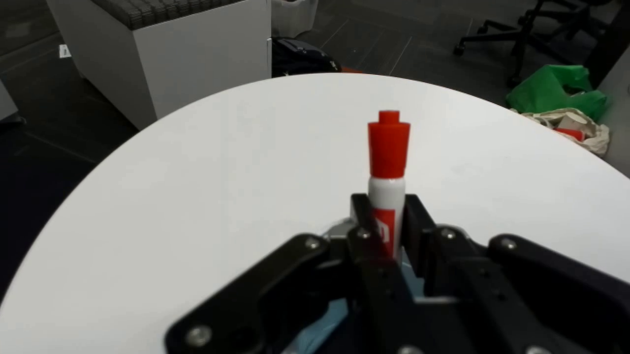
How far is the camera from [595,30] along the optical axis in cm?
204.7

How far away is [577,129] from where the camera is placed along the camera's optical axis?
4.679 ft

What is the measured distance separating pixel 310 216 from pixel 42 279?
0.202 m

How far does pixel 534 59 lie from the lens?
2.060 metres

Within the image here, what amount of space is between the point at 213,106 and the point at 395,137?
31.1 cm

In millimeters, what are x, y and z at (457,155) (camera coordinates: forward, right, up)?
(405, 157, 25)

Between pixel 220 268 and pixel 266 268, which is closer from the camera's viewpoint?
pixel 266 268

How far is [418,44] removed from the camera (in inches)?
80.87

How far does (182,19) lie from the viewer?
0.948m

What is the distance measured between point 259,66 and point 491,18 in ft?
6.388

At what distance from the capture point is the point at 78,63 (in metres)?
1.398

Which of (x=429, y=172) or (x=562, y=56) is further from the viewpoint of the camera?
(x=562, y=56)

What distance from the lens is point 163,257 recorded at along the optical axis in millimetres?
278

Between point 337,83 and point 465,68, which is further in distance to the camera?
point 465,68

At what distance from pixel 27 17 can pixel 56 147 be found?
1074 millimetres

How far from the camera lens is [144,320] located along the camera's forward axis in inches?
9.62

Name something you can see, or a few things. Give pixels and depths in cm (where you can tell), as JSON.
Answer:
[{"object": "marker", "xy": [388, 147], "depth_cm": 14.9}, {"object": "cup", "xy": [318, 327]}]

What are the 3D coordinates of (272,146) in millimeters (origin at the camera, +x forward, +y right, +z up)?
(381, -48, 33)
